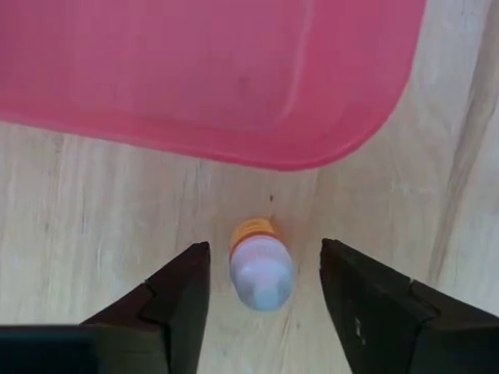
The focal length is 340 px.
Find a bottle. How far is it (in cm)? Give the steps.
Pixel: (262, 269)
Edges: (232, 280), (287, 252)
Size in the image = sqrt((287 - 232)^2 + (280 - 252)^2) = 62 px
Actual size: about 1.8 cm
Distance from the camera = focal length * actual size / size in the image = 340 * 1.8 / 62 = 9.9 cm
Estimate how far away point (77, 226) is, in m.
0.128
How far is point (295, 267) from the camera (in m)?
0.127
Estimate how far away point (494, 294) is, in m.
0.126
